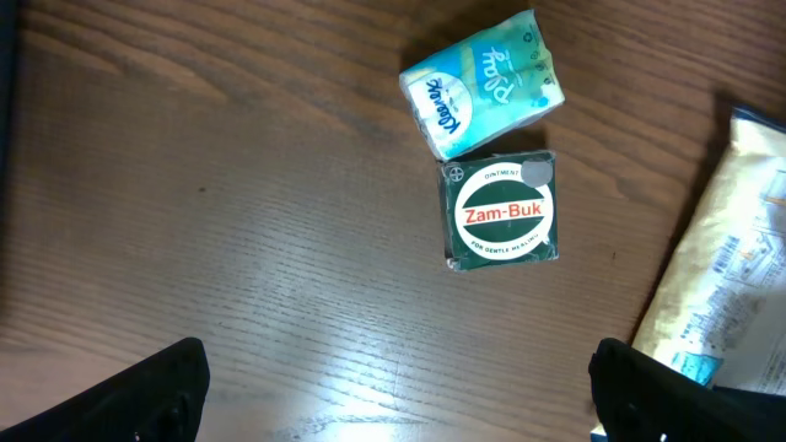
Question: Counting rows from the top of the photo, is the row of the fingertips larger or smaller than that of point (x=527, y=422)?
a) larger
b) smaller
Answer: b)

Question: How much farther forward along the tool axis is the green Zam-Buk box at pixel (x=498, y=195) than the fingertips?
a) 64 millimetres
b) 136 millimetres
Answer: b)

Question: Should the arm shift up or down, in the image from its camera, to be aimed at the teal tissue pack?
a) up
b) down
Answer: a)

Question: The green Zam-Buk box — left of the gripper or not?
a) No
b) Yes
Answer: a)

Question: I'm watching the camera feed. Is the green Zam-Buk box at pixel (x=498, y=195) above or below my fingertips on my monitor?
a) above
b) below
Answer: a)

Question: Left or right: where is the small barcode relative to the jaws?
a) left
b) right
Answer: b)

